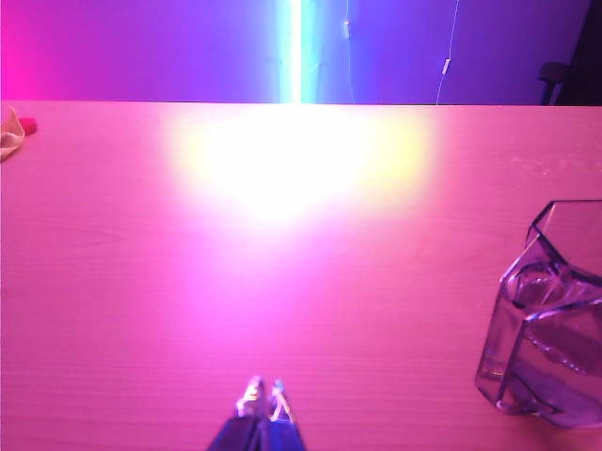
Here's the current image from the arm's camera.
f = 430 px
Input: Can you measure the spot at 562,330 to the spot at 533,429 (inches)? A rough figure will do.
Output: 3
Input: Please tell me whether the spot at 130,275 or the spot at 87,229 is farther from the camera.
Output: spot at 87,229
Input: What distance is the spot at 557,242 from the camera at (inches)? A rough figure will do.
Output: 9
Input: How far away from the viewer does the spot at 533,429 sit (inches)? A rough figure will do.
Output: 9
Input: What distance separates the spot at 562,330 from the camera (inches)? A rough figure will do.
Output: 7
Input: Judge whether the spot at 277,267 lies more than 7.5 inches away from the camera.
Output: Yes
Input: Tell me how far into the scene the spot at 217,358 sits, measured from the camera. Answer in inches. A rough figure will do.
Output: 11
